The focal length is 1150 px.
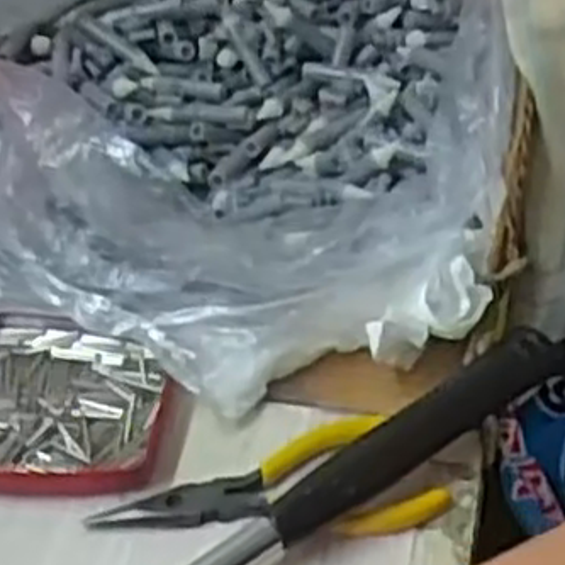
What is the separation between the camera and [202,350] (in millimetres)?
453

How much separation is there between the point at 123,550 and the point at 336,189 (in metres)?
0.181

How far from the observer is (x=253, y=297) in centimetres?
45.2

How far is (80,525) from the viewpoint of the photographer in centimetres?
42.1

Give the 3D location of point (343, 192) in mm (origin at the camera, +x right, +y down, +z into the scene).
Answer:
(26, -39, 499)

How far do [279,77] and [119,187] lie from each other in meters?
0.140

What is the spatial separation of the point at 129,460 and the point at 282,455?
2.26 inches

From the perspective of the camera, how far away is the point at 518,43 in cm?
47.1

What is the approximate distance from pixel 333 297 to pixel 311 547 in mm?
102

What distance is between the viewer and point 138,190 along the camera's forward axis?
0.466 meters

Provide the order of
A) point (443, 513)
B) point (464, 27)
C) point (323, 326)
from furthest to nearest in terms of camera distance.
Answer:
point (464, 27), point (323, 326), point (443, 513)

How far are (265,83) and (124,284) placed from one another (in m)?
0.156

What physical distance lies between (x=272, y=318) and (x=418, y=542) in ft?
0.335

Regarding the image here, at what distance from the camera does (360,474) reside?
407mm

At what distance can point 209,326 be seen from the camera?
18.04 inches

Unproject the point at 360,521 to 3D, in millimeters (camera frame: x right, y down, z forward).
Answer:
(27, 84, 414)

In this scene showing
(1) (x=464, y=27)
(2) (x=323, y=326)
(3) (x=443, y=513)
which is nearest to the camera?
(3) (x=443, y=513)

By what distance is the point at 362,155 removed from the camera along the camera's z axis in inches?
20.28

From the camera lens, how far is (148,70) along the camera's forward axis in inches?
22.63

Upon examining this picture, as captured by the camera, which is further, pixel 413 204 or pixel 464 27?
pixel 464 27

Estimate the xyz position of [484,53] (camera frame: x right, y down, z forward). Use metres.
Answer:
(0.093, -0.106, 0.531)

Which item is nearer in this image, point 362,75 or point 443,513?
point 443,513

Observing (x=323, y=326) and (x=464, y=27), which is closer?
(x=323, y=326)
